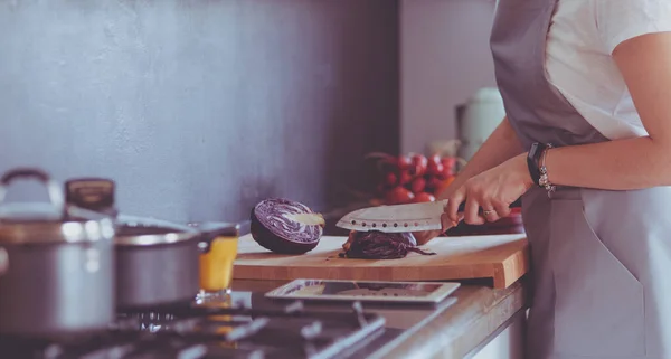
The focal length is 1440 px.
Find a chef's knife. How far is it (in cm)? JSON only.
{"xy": [397, 217], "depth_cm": 228.6}
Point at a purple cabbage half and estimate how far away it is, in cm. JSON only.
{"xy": [380, 245], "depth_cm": 224.4}
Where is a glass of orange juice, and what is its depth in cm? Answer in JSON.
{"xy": [217, 260], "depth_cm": 193.8}
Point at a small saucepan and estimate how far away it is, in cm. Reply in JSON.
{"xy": [151, 249], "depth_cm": 168.2}
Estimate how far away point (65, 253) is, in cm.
156.7
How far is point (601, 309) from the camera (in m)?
2.188
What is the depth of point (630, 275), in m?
2.171
